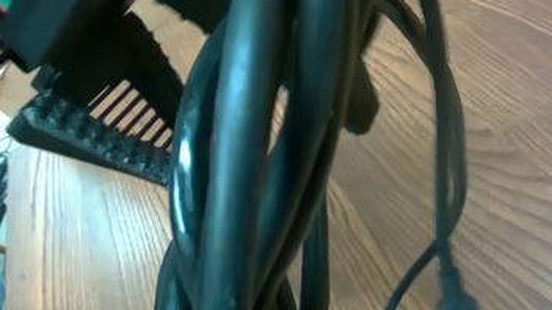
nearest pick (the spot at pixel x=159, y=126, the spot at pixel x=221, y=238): The spot at pixel x=221, y=238
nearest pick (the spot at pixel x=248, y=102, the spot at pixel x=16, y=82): The spot at pixel x=248, y=102
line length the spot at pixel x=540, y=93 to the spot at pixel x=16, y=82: 72cm
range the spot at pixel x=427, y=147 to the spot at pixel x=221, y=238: 41cm
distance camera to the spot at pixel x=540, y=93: 43cm
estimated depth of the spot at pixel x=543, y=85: 43cm
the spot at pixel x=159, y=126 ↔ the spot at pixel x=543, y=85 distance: 35cm
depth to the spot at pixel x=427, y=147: 45cm
